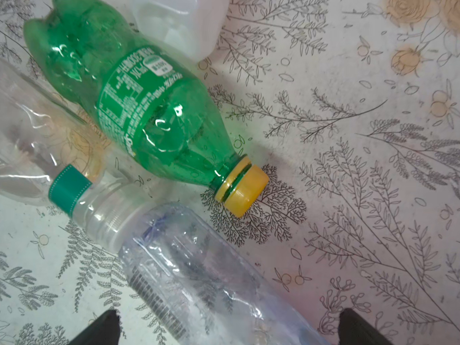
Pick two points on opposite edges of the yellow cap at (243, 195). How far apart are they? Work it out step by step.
Physical size ≈ 2.8 cm
Edges: (231, 212), (262, 170)
Size in the image = sqrt((262 - 231)^2 + (212 - 170)^2) = 52 px
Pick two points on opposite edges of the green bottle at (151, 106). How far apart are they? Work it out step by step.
Physical size ≈ 15.3 cm
Edges: (46, 17), (257, 196)
Size in the image = sqrt((257 - 46)^2 + (196 - 17)^2) = 277 px
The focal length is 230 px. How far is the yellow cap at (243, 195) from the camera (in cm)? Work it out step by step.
Distance from the camera = focal length * physical size / size in the image = 230 * 2.8 / 52 = 12.4 cm
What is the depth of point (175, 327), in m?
0.12
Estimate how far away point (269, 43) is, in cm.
17.1
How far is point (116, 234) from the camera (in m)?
0.13
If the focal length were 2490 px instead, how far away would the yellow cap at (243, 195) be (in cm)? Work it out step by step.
Distance from the camera = focal length * physical size / size in the image = 2490 * 2.8 / 52 = 134.1 cm
